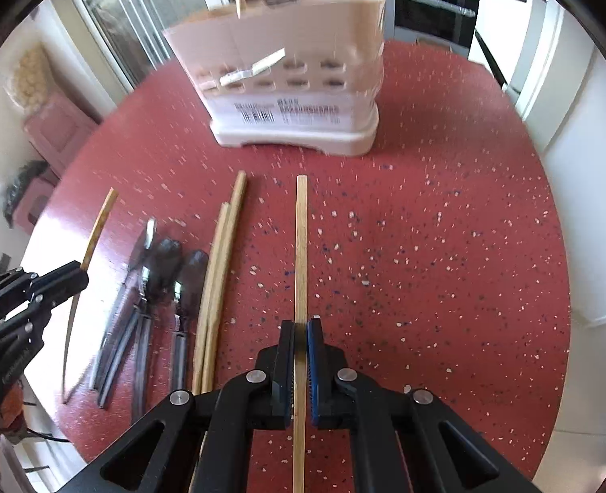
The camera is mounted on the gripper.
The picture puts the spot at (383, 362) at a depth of 0.13 m.
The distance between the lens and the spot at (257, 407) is 0.06 m.
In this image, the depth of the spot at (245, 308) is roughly 0.15 m.
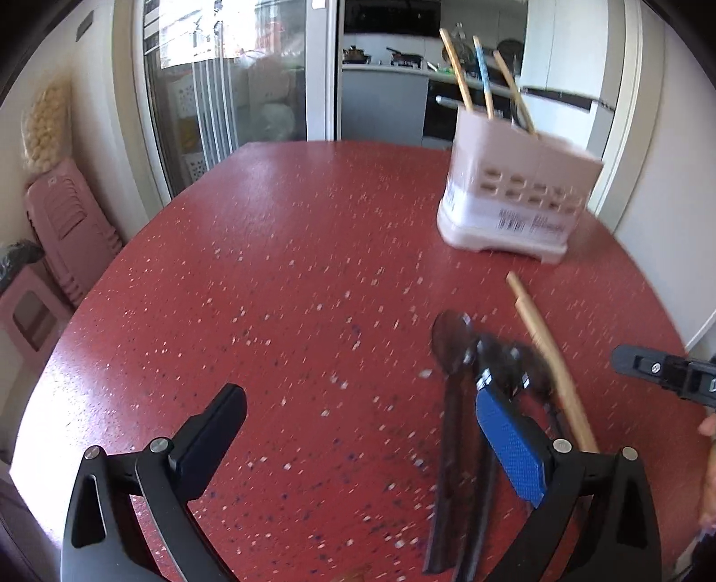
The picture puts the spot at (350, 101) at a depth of 1.67 m.
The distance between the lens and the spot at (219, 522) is 0.09 m.
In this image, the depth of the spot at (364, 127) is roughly 1.79 m.
